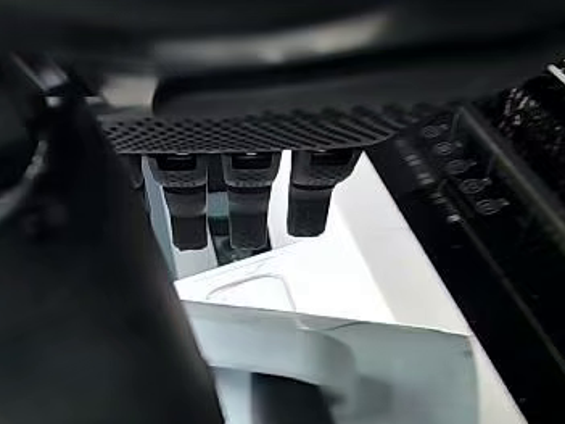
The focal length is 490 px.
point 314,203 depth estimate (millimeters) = 149
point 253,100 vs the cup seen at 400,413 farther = cup seen at 400,413
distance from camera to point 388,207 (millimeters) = 410
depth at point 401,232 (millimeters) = 391
